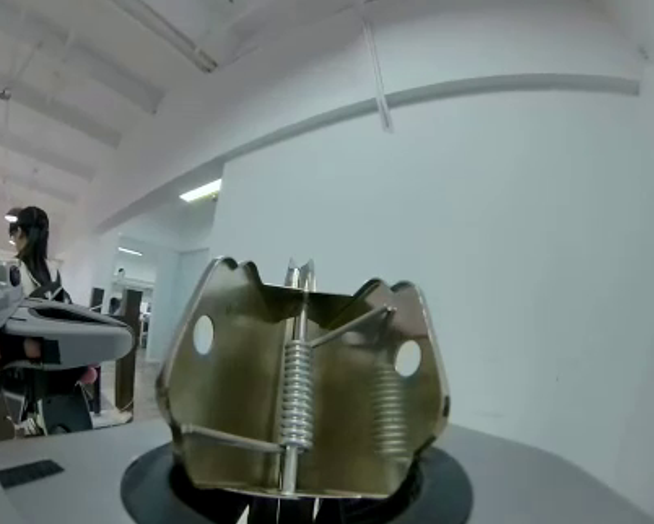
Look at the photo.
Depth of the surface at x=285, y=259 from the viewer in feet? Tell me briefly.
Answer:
That's 3.7ft.
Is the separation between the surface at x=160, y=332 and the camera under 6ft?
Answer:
nope
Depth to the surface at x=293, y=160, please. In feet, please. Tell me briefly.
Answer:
Maybe 4.2ft.
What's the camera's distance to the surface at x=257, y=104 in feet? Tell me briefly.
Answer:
Looks like 5.0ft.
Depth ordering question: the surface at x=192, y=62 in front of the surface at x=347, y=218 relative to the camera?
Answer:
nope
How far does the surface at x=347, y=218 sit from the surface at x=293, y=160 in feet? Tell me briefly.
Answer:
Roughly 1.7ft.
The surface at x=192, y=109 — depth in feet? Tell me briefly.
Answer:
Estimated at 6.7ft.
